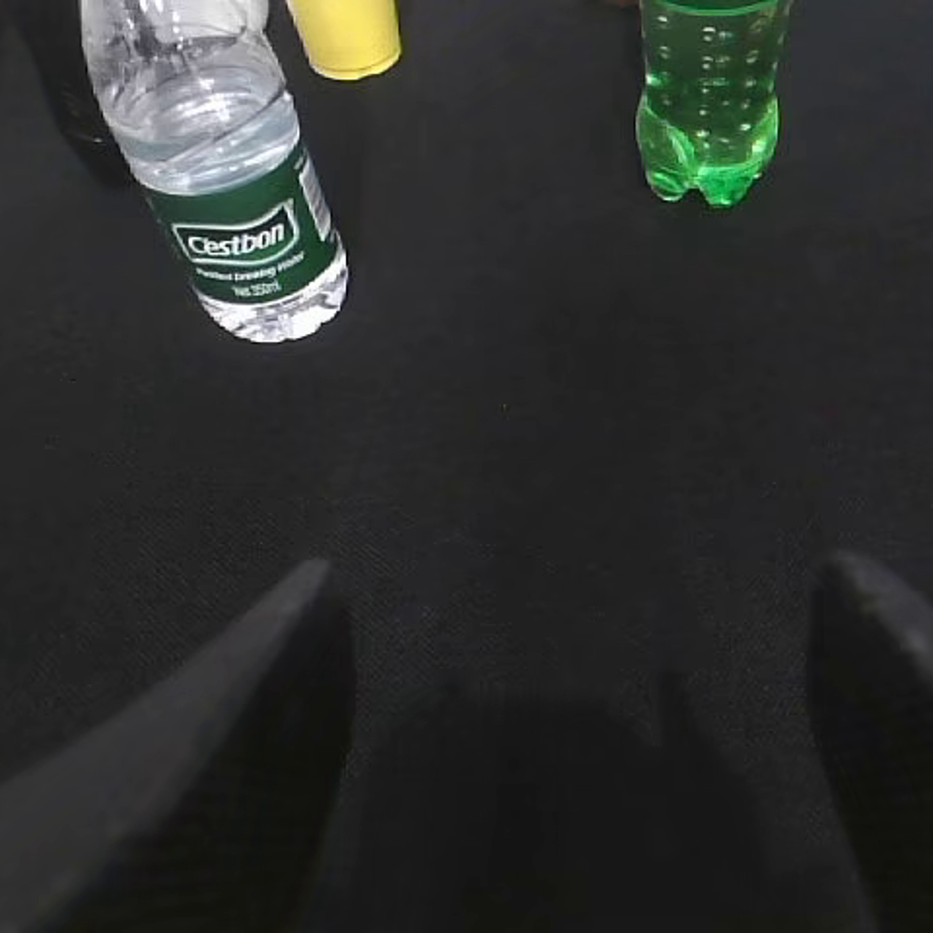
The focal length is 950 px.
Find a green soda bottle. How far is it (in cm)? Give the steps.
Location: (712, 96)
Edge pixels: (640, 99), (778, 104)
Span in pixels = sqrt((778 - 640)^2 + (104 - 99)^2) = 138 px
Actual span ≈ 5.0 cm
Depth = focal length * actual span / span in pixels = 950 * 5.0 / 138 = 34.4 cm
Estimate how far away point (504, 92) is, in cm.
41.8
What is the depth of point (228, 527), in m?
0.298
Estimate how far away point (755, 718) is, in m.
0.255
